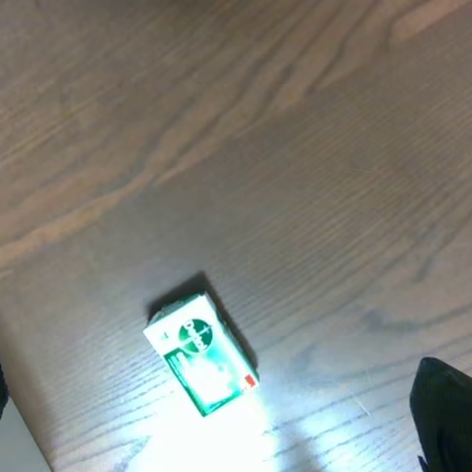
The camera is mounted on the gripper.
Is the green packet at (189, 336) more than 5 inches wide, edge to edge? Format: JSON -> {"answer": false}
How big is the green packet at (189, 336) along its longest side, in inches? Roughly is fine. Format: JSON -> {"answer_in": 3}
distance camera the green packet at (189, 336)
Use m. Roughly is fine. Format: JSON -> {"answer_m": 0.33}
